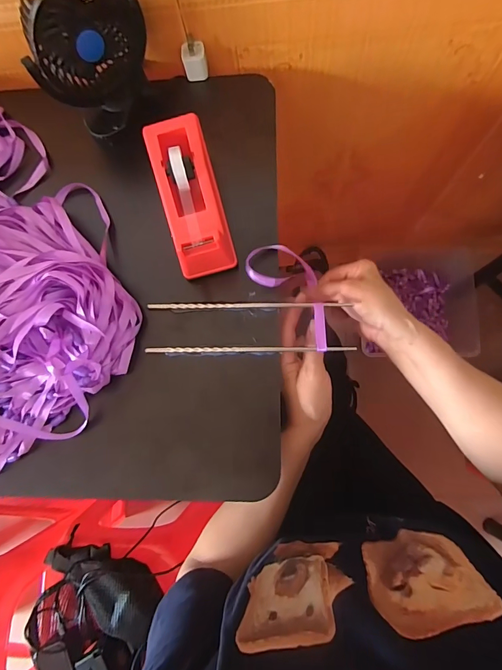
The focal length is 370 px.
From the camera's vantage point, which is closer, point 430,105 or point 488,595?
point 488,595

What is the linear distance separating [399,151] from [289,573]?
27.30 inches

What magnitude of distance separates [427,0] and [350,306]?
0.342 metres

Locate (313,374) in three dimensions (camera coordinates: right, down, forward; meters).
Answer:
(0.066, 0.041, 0.391)

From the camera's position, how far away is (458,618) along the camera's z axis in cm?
24.4

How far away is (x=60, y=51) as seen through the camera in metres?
0.376

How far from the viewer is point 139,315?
0.408m

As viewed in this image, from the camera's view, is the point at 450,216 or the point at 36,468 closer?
the point at 36,468

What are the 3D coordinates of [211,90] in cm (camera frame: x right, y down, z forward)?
(-5.1, -31.9, 48.5)

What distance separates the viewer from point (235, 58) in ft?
1.523

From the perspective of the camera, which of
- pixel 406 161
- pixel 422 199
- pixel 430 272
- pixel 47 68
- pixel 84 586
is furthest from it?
pixel 430 272

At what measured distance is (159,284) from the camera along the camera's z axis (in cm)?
43.1

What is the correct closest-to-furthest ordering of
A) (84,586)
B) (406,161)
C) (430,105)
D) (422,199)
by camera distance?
(430,105) < (84,586) < (406,161) < (422,199)

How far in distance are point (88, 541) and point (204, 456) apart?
1.512ft

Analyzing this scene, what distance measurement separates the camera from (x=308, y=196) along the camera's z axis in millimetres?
827

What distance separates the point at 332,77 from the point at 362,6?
0.089m

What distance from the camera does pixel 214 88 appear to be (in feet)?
1.586

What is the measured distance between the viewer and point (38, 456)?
0.401 meters

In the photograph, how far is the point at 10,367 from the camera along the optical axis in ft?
1.244

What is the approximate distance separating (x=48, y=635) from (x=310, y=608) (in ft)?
2.058

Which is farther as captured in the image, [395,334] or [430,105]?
[430,105]

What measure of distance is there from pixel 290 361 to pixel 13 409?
0.298 m

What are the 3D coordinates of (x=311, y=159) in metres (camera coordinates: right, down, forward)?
(0.108, -0.313, 0.662)
